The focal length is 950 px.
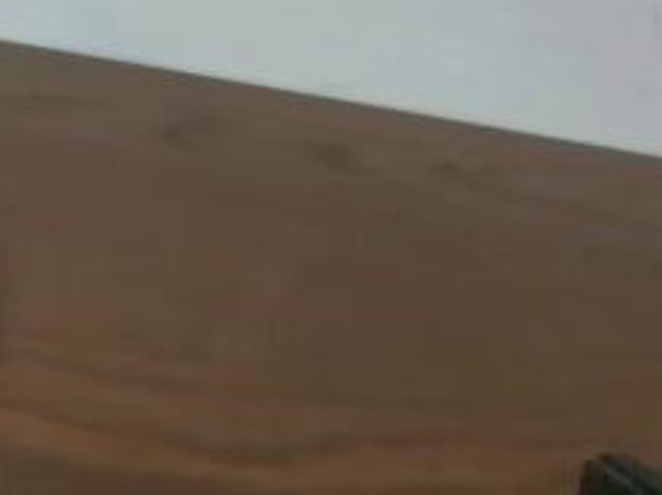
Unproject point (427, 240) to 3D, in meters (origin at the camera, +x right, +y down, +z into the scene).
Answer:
(0.046, -0.004, 0.513)

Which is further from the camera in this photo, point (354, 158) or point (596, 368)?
point (354, 158)

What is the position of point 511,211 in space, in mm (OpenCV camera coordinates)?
(97, -21, 567)

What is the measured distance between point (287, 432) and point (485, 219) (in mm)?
227

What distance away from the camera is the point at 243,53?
594 millimetres

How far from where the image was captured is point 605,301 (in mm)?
508

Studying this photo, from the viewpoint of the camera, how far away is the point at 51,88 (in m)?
0.545

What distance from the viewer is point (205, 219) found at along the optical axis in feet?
1.545

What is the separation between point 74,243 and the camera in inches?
16.67

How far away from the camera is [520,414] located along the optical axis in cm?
41.2

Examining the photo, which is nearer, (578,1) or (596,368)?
(596,368)

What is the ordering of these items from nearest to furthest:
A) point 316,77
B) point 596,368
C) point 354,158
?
point 596,368, point 354,158, point 316,77

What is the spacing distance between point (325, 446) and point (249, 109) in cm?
28.5

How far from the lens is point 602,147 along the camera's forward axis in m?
0.670

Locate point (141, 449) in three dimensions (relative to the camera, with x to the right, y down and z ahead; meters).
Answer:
(-0.067, 0.072, 0.333)

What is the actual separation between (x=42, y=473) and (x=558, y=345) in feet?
0.821

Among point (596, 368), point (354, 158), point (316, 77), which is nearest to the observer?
point (596, 368)

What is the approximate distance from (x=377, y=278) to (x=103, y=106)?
7.80 inches

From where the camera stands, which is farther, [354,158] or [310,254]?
[354,158]

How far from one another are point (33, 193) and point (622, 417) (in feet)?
0.912

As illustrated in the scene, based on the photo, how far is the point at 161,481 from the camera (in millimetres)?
324

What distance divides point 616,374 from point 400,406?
0.372ft

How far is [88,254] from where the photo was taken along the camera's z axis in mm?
420
